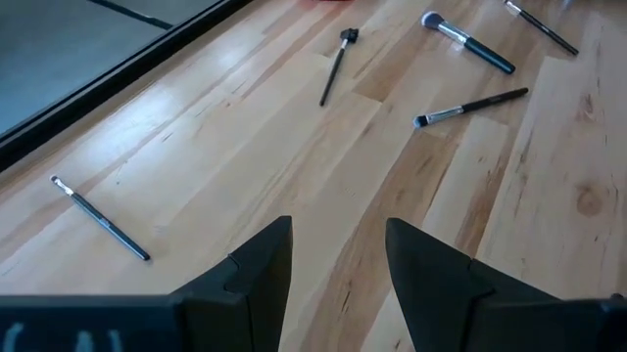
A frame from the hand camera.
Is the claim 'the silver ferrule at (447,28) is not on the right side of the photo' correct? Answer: No.
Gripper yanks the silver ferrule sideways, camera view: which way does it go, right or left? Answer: Left.
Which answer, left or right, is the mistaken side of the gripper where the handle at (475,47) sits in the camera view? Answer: Left.
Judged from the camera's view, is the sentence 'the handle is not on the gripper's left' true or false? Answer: True.
